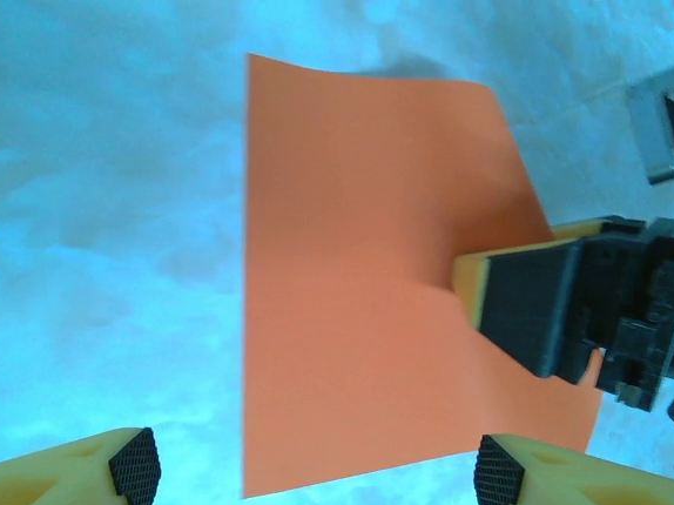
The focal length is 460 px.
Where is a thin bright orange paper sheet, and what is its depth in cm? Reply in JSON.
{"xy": [383, 179], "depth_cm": 23.7}
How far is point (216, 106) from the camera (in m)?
0.197
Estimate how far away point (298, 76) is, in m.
0.217
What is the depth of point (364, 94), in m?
0.234
